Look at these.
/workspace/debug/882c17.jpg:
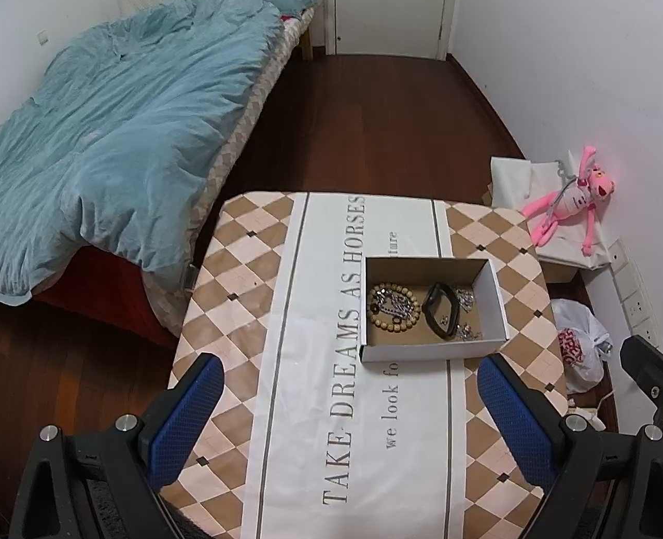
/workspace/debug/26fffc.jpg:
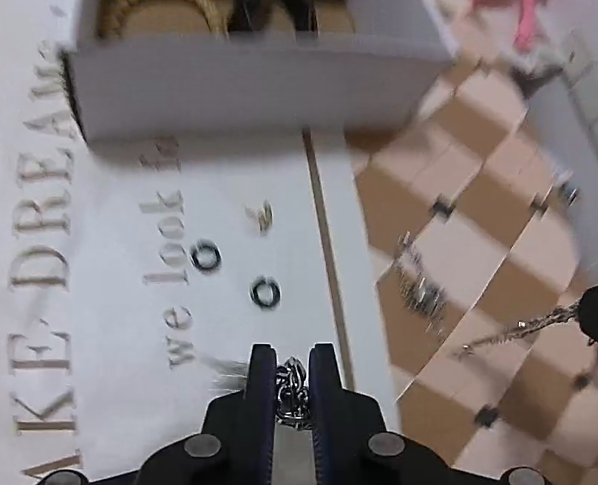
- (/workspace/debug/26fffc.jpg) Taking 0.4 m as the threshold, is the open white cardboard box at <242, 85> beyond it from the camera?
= no
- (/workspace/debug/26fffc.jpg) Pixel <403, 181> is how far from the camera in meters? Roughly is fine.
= 0.25
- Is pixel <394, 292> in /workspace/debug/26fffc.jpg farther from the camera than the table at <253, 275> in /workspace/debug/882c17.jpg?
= no
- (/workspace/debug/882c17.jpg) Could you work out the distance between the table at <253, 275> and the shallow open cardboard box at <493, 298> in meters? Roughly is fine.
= 0.35
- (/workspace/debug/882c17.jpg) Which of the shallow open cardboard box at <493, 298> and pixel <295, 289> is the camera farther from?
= pixel <295, 289>
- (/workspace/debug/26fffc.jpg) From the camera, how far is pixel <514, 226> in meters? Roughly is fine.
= 0.27
